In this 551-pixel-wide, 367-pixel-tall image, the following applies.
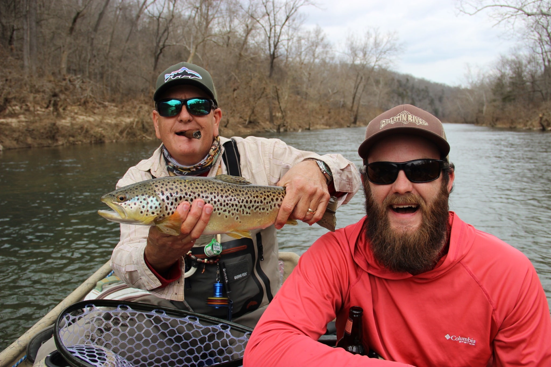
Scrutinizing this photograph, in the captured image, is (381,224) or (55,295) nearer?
(381,224)

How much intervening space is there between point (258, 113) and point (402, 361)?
110ft

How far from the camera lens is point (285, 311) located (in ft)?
6.25

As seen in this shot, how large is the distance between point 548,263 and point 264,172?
643 cm

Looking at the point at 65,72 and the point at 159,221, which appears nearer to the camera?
the point at 159,221

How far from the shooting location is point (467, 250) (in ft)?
6.38

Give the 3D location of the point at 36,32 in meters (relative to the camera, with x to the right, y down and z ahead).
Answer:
(-16.97, -10.71, 26.22)

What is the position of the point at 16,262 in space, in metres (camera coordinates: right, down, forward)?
(-4.74, 1.44, 6.75)

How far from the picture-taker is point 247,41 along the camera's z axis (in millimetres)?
34156

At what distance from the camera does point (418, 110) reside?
84.9 inches

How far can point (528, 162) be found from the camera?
1617cm

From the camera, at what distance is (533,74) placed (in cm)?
4984

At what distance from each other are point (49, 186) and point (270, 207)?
1168 centimetres

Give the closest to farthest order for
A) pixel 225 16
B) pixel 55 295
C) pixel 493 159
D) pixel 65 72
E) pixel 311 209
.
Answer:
1. pixel 311 209
2. pixel 55 295
3. pixel 493 159
4. pixel 65 72
5. pixel 225 16

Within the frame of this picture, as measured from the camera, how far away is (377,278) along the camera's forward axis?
212 centimetres

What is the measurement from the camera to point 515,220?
8930mm

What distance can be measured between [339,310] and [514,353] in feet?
2.89

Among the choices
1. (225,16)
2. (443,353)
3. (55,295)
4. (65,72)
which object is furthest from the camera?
(225,16)

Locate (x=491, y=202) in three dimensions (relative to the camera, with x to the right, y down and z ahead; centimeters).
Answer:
(606, 54, 1034)

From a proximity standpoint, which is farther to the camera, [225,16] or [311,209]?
[225,16]

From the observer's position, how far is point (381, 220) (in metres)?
2.17

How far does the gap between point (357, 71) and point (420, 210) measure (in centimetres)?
5419

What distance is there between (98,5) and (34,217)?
120 ft
